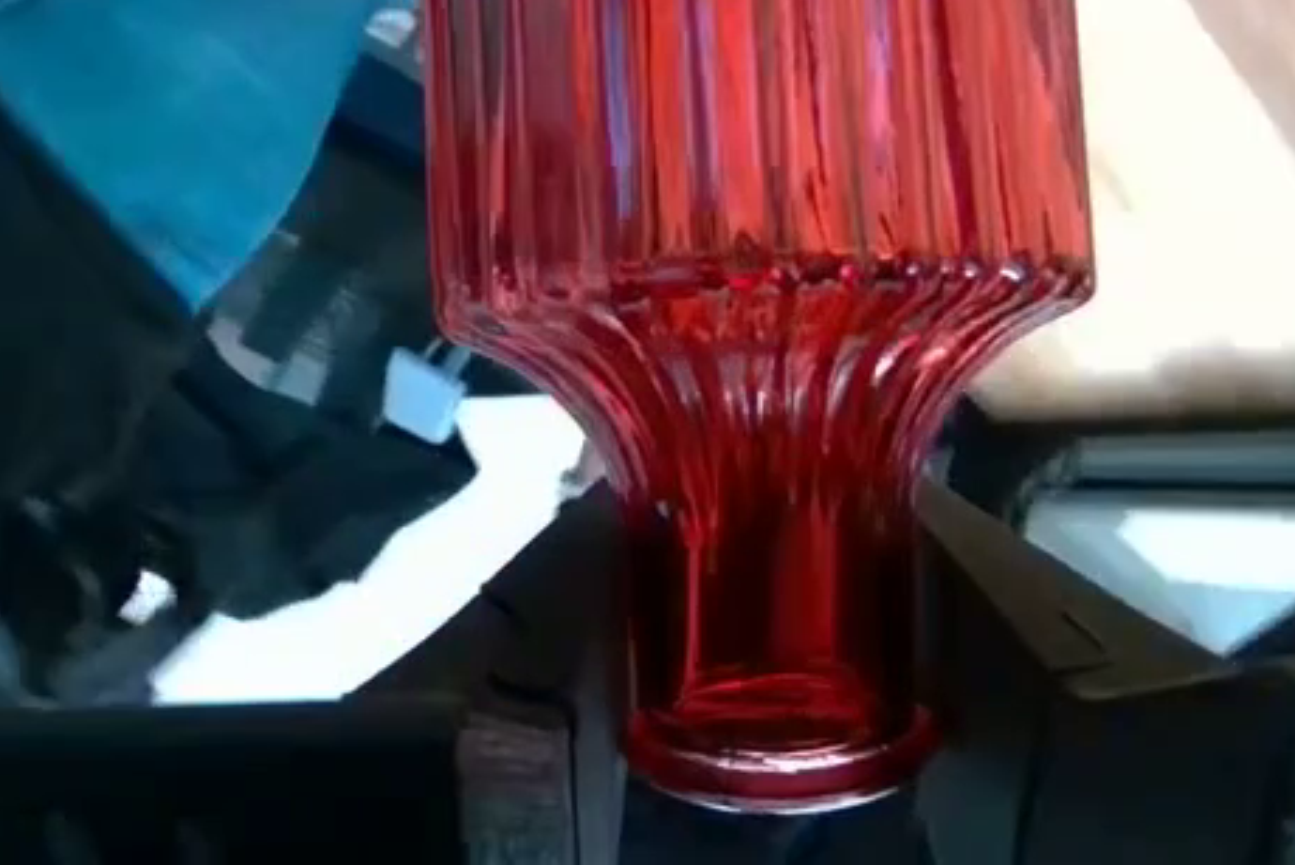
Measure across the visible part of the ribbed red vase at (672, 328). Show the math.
True size ≈ 5.7 cm
Opposite edges: (452, 336), (1051, 317)
Size in the image = √((1051 - 452)² + (336 - 317)²) = 599 px
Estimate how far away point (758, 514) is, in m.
0.08
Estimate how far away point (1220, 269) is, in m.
0.31
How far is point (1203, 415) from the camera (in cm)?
38.6
